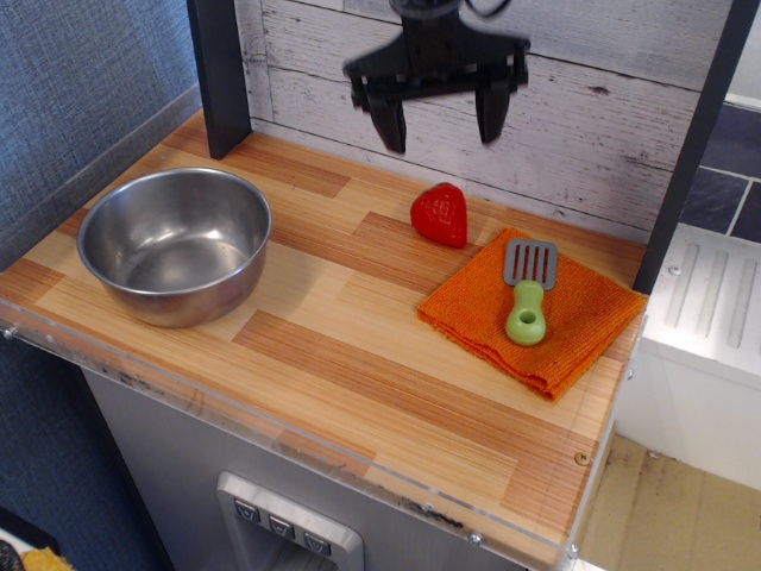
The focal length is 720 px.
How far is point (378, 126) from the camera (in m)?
0.43
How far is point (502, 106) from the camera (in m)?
0.42
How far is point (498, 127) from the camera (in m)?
0.43
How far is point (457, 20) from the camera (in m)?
0.37
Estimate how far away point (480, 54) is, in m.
0.40
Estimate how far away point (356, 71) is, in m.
0.41
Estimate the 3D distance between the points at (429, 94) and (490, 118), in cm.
3.9
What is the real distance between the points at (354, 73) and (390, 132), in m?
0.04
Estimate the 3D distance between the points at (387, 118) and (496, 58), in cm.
7.1
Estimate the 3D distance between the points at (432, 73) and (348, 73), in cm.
4.7
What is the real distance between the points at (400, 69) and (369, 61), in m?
0.02
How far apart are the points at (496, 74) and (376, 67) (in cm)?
6.8
